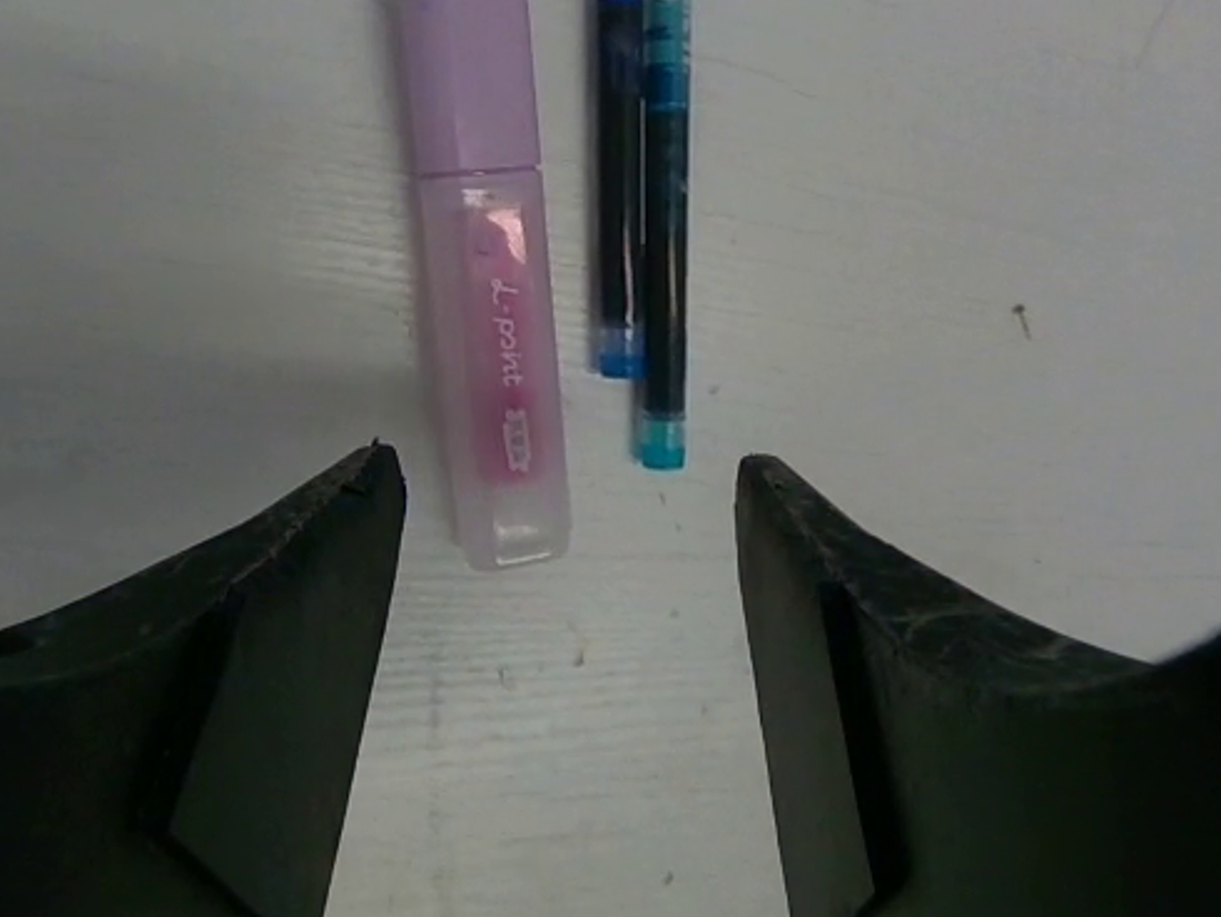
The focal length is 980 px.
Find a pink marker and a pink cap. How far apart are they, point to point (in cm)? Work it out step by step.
Pink marker: pixel (492, 382), depth ≈ 18.9 cm
Pink cap: pixel (469, 61), depth ≈ 18.5 cm
Difference across the image ≈ 6.1 cm
Depth difference = 18.9 - 18.5 = 0.4 cm
Distance = sqrt(difference across the image^2 + depth difference^2) = sqrt(6.1^2 + 0.4^2) = 6.1 cm
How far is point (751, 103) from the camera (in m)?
0.217
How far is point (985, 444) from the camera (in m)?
0.250
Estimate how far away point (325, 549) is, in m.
0.113
